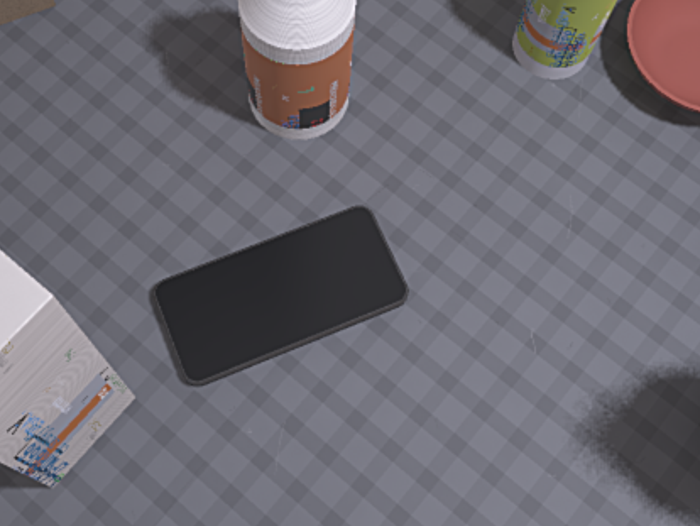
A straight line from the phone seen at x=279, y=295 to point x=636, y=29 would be 30.7 centimetres long.
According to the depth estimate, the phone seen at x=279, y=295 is 59.1 centimetres from the camera.
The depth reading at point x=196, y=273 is 59.3 centimetres.
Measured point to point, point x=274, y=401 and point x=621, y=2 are 37.9 centimetres apart.
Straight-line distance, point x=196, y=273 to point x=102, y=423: 10.9 centimetres.
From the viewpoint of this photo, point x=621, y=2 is 68.6 centimetres away.
